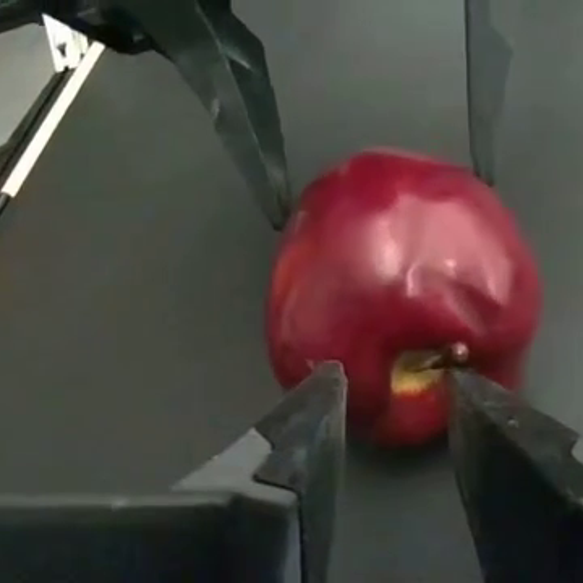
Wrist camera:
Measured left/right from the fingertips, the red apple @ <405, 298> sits 0.1 cm to the right.
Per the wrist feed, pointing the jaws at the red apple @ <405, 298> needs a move up.
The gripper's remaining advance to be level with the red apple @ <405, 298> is 1.1 cm.
